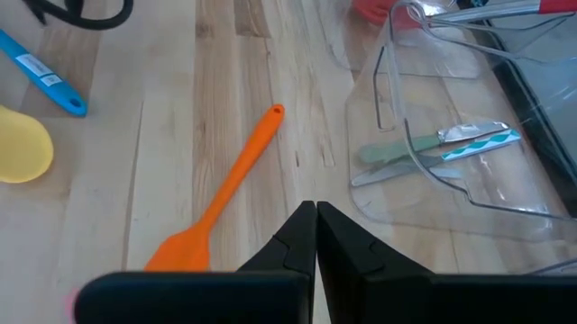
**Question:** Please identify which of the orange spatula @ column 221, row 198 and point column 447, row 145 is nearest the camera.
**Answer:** The orange spatula @ column 221, row 198.

